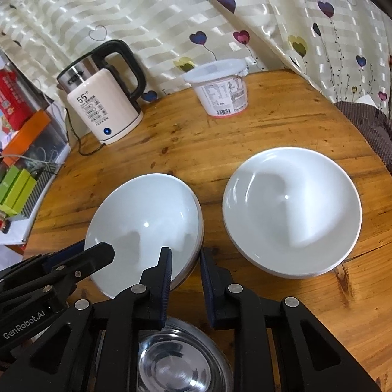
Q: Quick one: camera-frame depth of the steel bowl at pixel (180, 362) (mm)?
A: 121 mm
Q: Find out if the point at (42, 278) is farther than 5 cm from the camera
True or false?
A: true
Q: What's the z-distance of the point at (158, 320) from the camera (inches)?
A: 2.4 in
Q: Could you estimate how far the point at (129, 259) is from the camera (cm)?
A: 16.4 cm
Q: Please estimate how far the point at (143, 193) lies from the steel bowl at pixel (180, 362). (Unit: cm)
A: 17.0 cm
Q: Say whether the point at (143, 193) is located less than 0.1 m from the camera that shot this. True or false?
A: false
